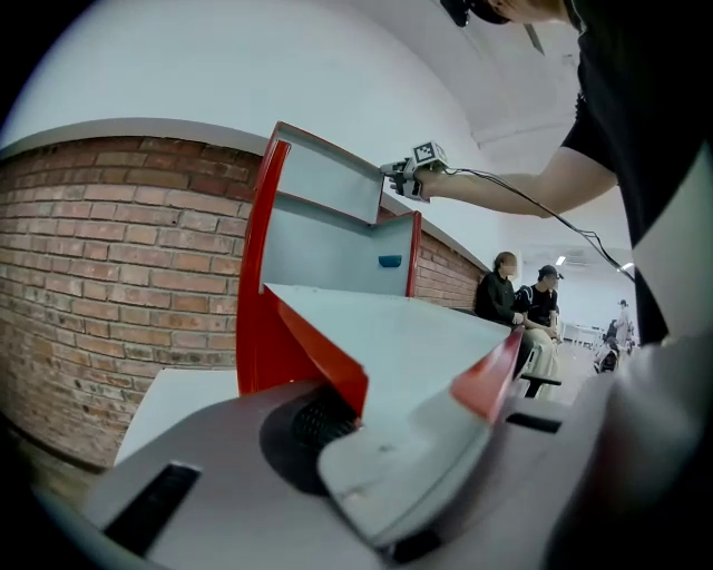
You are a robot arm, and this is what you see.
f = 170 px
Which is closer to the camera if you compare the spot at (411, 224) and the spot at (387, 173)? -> The spot at (411, 224)
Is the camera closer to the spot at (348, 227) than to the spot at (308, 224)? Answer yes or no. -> No
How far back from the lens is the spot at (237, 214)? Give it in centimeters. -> Approximately 43 cm
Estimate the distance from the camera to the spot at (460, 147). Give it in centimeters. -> Approximately 103 cm
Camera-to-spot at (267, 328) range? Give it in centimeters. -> Approximately 20 cm
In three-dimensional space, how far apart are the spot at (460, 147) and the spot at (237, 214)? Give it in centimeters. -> Approximately 165 cm
